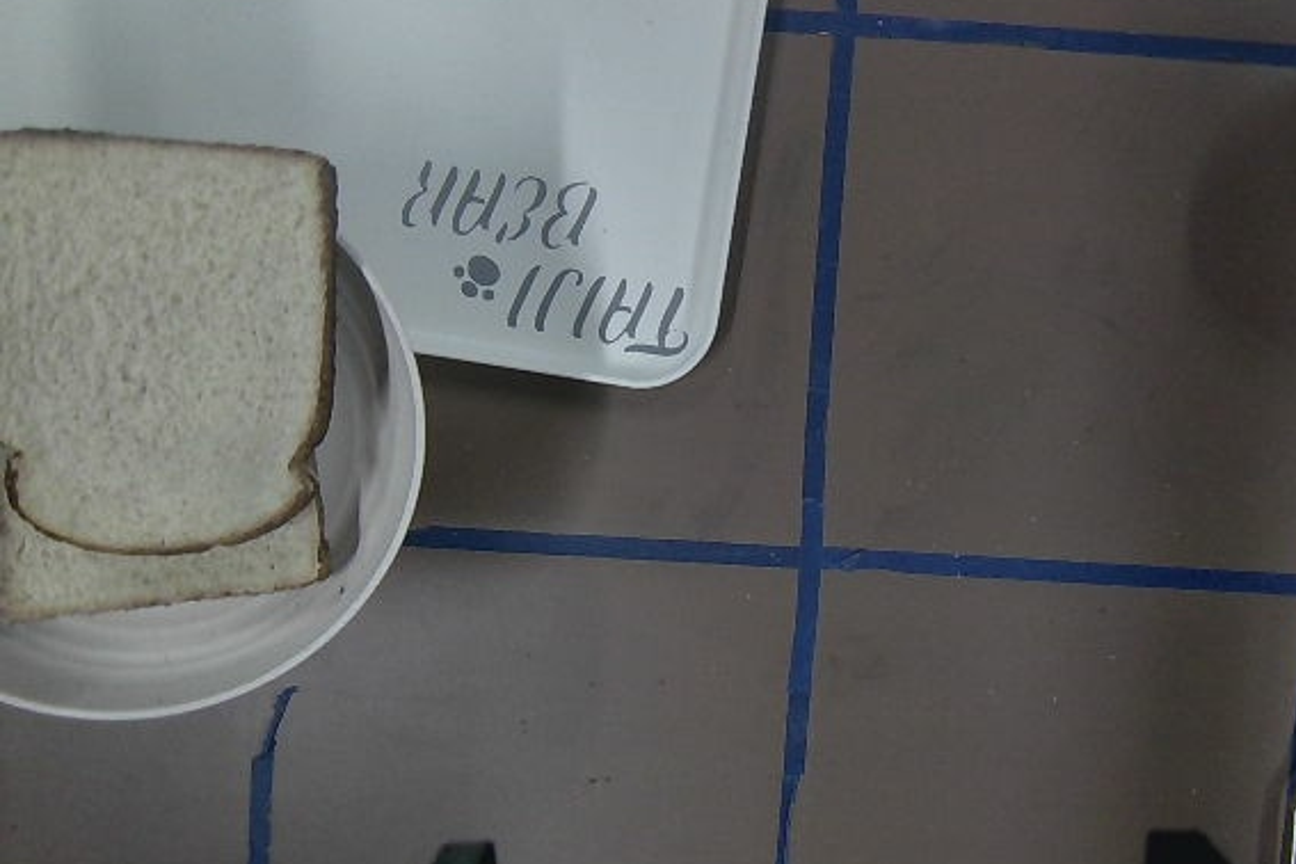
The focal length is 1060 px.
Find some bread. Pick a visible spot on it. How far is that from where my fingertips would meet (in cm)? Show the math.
Where the fingertips would meet: at (814, 860), depth ≈ 16.0 cm
Bread: at (165, 266), depth ≈ 30.9 cm
Ahead = object depth - fingertip depth = 30.9 - 16.0 = 14.9 cm
Right of the fingertips ≈ -17.8 cm
Down from the fingertips ≈ -11.9 cm
Total distance = √(ahead² + right² + down²) = √(14.9² + (-17.8)² + (-11.9)²) = 26.1 cm
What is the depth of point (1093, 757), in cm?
49.5
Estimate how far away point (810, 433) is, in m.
0.482
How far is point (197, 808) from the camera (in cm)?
48.7
